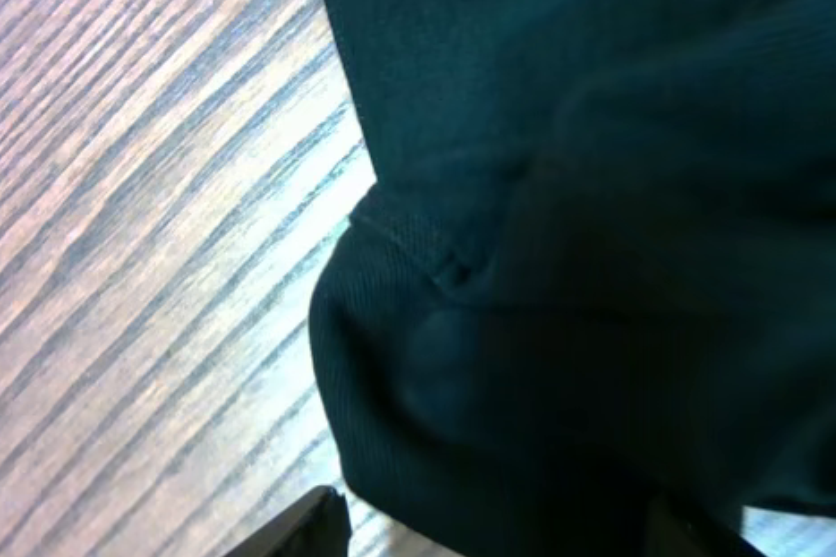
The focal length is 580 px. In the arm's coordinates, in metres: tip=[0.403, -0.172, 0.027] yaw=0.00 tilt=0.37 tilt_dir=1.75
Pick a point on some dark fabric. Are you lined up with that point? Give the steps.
Dark fabric: at (697, 287)
Spot straight below the gripper: (497, 496)
Offset right in the image ≈ 0.035 m
Offset up in the image ≈ 0.038 m
Image right, in the arm's axes = (cos(yaw), sin(yaw)) = (cos(0.00), sin(0.00)) = (1.000, 0.000)
Image up, in the arm's axes = (-sin(yaw), cos(yaw)) = (0.000, 1.000)
Move = offset right * image right + offset up * image up = 0.035 * (1.000, 0.000) + 0.038 * (0.000, 1.000) = (0.035, 0.038) m
New position = tip + move = (0.403, -0.172) + (0.035, 0.038) = (0.438, -0.134) m
Length of the move = sqrt(0.035^2 + 0.038^2) = 0.052 m
Lined up (within 0.02 m)? 0.052 >= 0.02, so no
